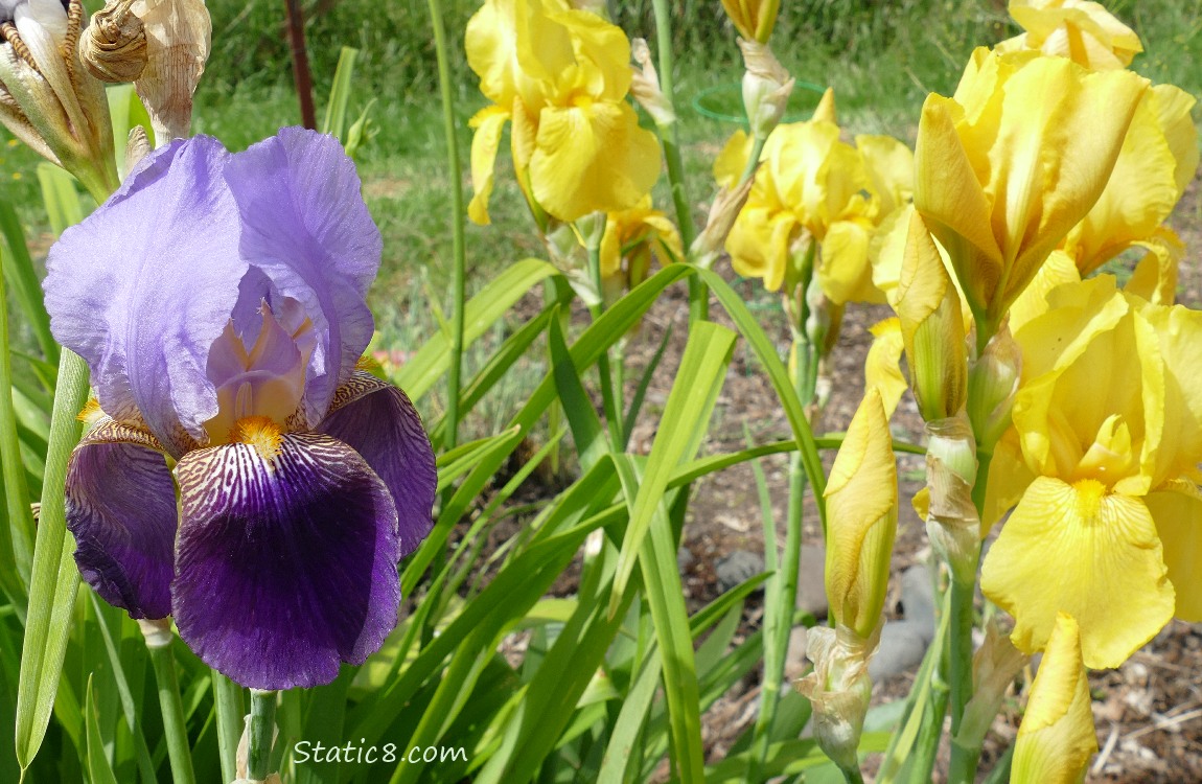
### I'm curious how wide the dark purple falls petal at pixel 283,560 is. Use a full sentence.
For the dark purple falls petal at pixel 283,560, the width is 5.1 centimeters.

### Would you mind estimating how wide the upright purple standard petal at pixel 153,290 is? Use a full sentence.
To fit around the upright purple standard petal at pixel 153,290, the fingers should spread 4.3 centimeters.

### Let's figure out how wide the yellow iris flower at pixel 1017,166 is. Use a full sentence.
The real width of the yellow iris flower at pixel 1017,166 is roughly 4.8 centimeters.

